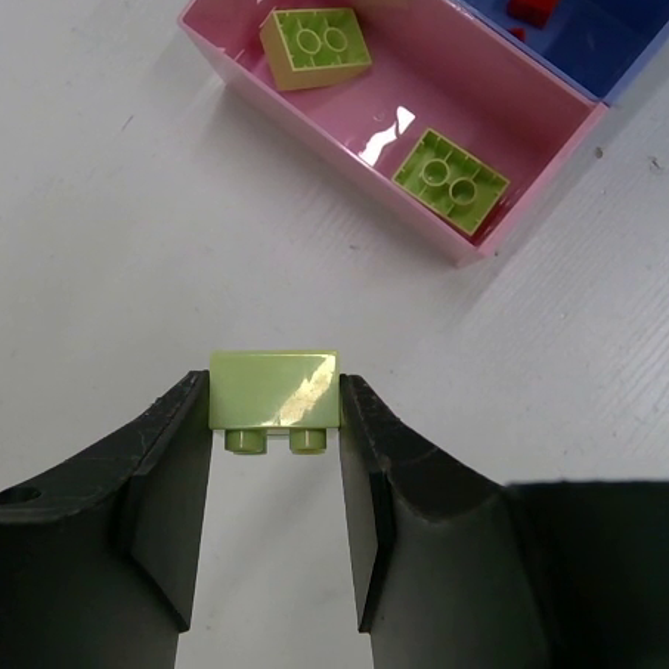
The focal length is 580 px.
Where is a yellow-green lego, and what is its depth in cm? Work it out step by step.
Pixel: (316, 47)
Edges: (266, 52), (363, 41)
Size in the image = √((363 - 266)² + (52 - 41)²) = 98 px
True size ≈ 5.2 cm
Distance from the camera = focal length · true size / size in the image = 580 · 5.2 / 98 = 30.8 cm
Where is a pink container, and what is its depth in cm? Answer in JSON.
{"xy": [445, 74], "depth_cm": 28.7}
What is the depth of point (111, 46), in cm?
33.0
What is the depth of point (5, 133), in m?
0.341
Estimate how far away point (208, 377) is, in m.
0.141
